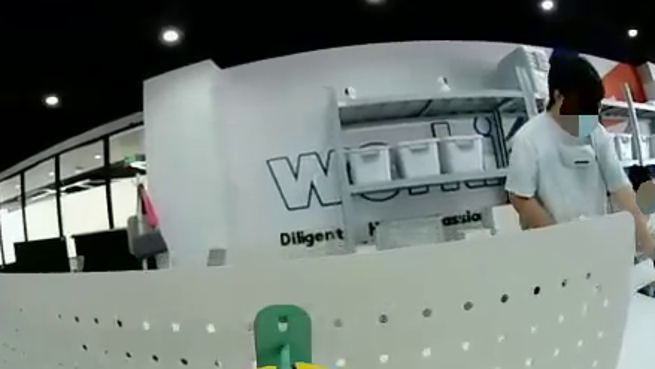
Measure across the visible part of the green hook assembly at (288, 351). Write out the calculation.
True size ≈ 2.4 cm
Endpoints: (255, 351), (311, 351)
Apparent size = 311 − 255 = 56 px
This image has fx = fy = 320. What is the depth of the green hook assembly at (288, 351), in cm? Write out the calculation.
Distance from the camera = focal length × true size ÷ apparent size = 320 × 2.4 ÷ 56 = 13.7 cm
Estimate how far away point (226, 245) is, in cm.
249.9
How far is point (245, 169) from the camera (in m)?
2.69
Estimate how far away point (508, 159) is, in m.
2.23
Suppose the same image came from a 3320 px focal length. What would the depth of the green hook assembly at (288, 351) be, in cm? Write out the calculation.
Distance from the camera = focal length × true size ÷ apparent size = 3320 × 2.4 ÷ 56 = 142.3 cm
